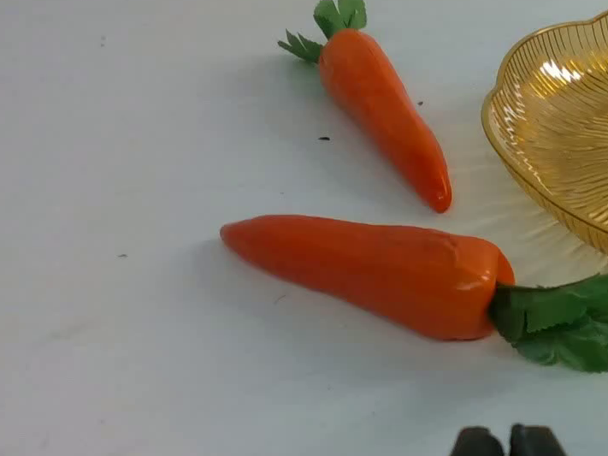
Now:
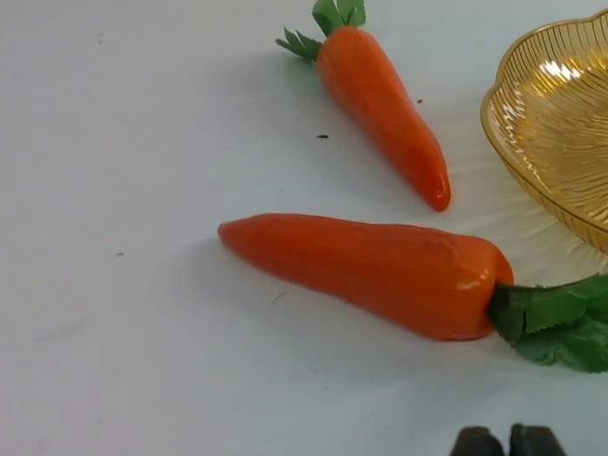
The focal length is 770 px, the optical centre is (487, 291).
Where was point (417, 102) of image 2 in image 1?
[418, 104]
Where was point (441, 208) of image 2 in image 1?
[442, 209]
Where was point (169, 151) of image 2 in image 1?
[171, 153]
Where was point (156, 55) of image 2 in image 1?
[158, 57]
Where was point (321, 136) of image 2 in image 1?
[323, 138]
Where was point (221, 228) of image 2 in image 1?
[223, 230]
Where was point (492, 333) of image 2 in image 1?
[493, 333]
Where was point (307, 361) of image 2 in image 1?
[309, 362]
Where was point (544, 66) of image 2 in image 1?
[544, 68]
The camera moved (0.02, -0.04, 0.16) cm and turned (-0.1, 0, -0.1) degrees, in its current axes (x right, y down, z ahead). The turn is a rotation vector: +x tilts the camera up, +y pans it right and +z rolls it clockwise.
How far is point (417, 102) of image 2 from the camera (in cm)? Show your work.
In image 1: (418, 104)
Lens distortion: small
Corrected for the turn = (418, 104) rotated by (0.1, 0, 0.1) degrees = (418, 102)
Parallax in x = 418 - 417 = 1 px, too small to triangulate
Depth by eye ≈ 44.8 cm
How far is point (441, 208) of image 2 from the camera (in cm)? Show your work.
In image 1: (442, 209)
Lens distortion: small
Corrected for the turn = (442, 209) rotated by (0.1, 0, 0.1) degrees = (442, 208)
Parallax in x = 442 - 441 = 1 px, too small to triangulate
Depth by eye ≈ 36.8 cm
